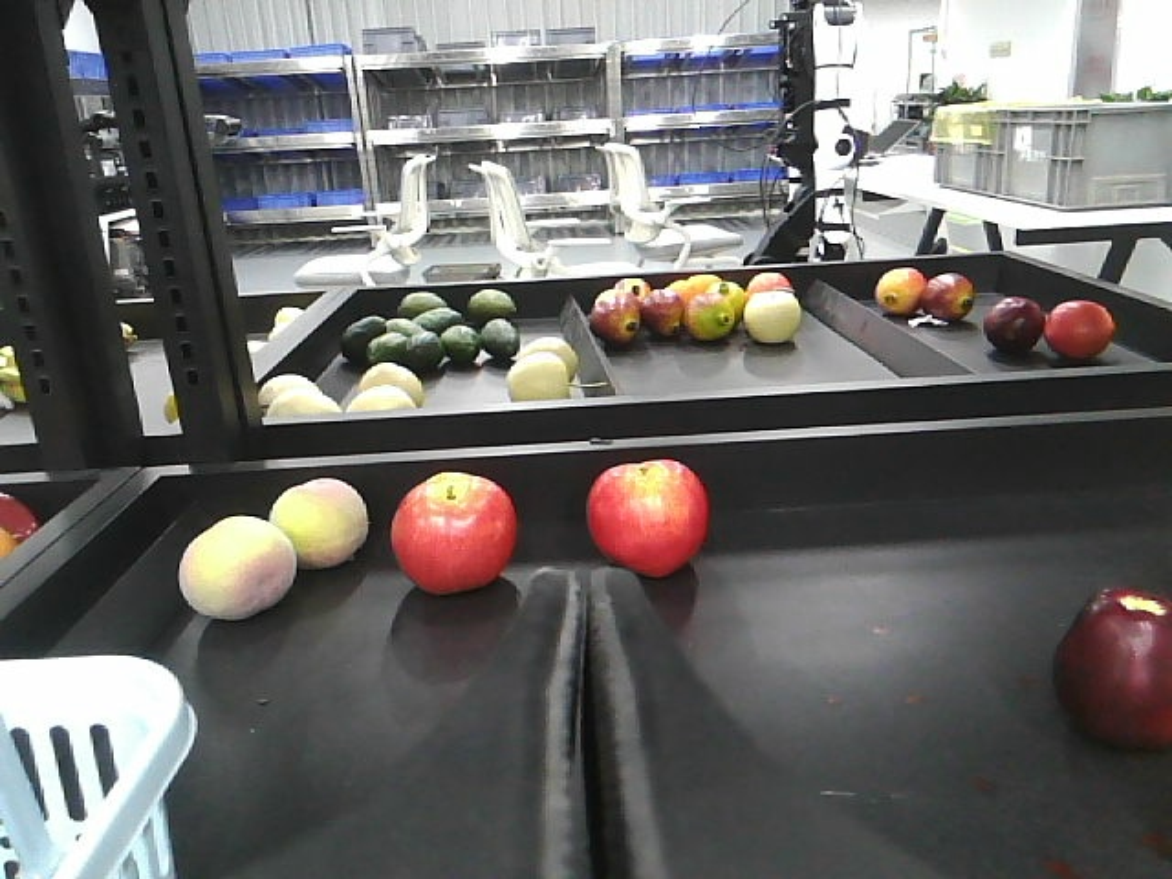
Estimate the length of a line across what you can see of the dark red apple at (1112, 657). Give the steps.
True size ≈ 8.5 cm
Opposite edges: (1112, 588), (1112, 746)
Apparent size = 746 − 588 = 158 px
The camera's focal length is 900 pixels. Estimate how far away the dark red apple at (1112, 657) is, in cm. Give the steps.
Distance from the camera = focal length × true size / apparent size = 900 × 8.5 / 158 = 48.4 cm
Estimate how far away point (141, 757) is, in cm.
31.1
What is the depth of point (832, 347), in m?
1.33
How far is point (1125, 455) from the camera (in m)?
0.82
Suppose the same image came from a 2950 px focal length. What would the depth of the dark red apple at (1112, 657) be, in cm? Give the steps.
Distance from the camera = focal length × true size / apparent size = 2950 × 8.5 / 158 = 158.7 cm
